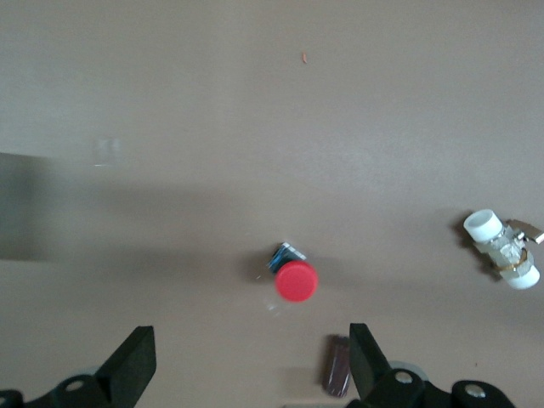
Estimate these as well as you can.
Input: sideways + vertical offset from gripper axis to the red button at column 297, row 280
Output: Right by 3.2 cm and down by 2.0 cm.
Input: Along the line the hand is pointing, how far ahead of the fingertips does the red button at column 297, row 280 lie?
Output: About 14.9 cm.
